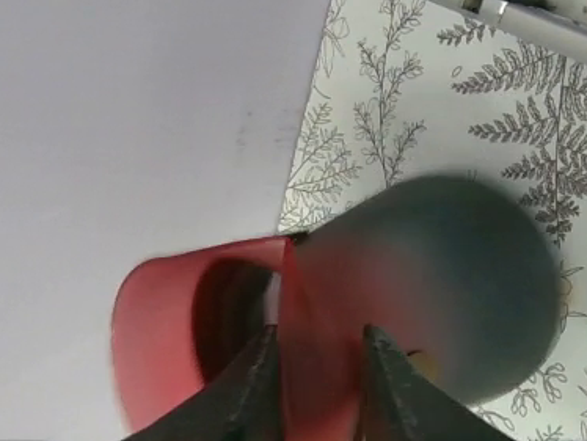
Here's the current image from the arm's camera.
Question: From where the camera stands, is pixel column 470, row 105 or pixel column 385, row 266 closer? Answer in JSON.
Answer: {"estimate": "pixel column 385, row 266"}

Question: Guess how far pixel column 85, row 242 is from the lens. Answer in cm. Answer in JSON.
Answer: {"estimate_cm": 25.3}

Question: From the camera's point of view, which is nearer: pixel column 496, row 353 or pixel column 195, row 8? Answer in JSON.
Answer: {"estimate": "pixel column 496, row 353"}

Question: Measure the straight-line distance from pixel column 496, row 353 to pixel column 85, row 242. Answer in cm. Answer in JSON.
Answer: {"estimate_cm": 16.5}

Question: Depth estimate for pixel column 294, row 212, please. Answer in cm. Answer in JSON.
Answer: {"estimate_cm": 31.3}

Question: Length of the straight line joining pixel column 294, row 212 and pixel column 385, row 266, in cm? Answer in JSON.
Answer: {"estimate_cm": 13.5}

